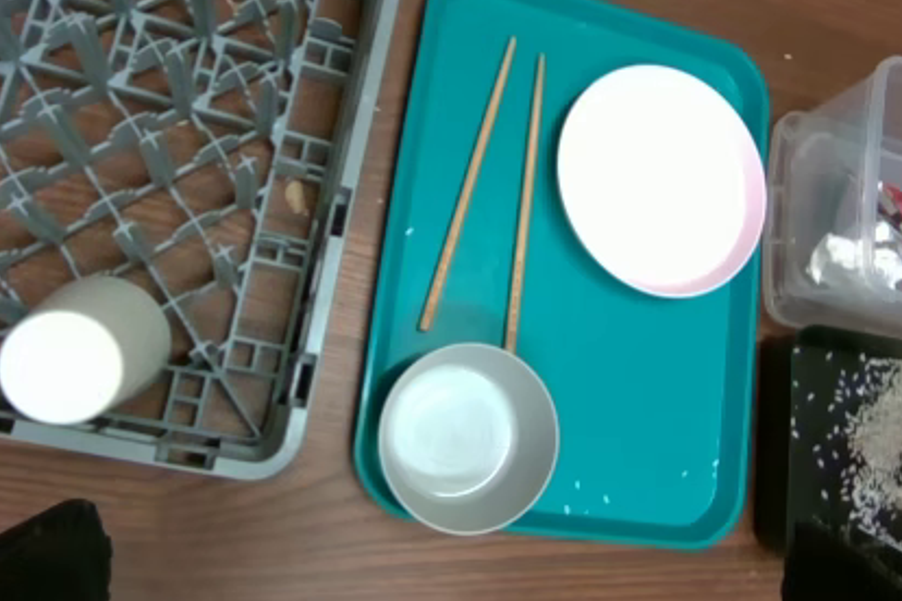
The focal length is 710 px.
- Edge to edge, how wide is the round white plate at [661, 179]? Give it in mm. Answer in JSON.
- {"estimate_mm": 186}
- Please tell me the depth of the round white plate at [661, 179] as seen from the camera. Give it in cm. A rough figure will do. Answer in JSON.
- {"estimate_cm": 57}
